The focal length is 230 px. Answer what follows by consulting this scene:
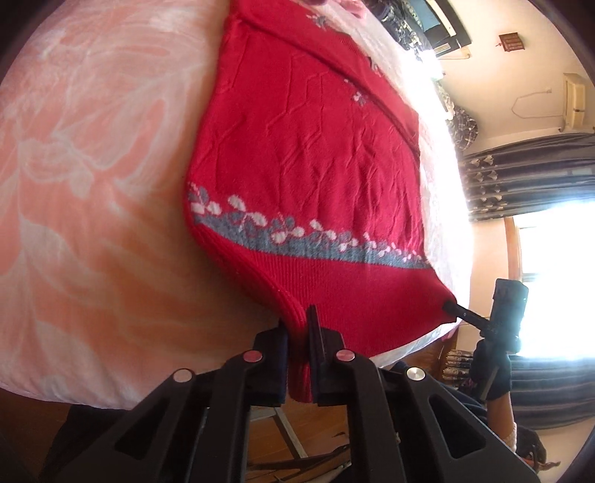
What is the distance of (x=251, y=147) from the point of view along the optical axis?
160 millimetres

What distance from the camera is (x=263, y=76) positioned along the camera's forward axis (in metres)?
0.17

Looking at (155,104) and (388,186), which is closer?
(155,104)

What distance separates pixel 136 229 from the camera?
4.25 inches

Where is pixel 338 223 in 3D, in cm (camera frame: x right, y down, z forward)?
(4.1, -2.8, 21.9)

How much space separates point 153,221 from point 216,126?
0.271 feet

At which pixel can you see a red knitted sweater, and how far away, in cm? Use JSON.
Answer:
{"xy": [316, 148], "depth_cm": 20.6}

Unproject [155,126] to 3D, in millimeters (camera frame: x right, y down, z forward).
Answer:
(-95, -85, 114)

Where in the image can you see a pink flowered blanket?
[93,185]

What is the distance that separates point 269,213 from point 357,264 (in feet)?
0.37

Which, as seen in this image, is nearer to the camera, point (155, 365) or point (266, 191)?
point (155, 365)

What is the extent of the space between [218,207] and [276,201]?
1.88 inches

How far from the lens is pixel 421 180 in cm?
42.0

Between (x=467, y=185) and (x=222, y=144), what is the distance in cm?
293.9

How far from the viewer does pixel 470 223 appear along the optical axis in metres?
2.05

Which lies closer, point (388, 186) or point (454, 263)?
point (388, 186)

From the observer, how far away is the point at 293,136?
0.19 meters

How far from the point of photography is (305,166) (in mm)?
195

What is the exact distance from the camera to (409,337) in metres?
0.27
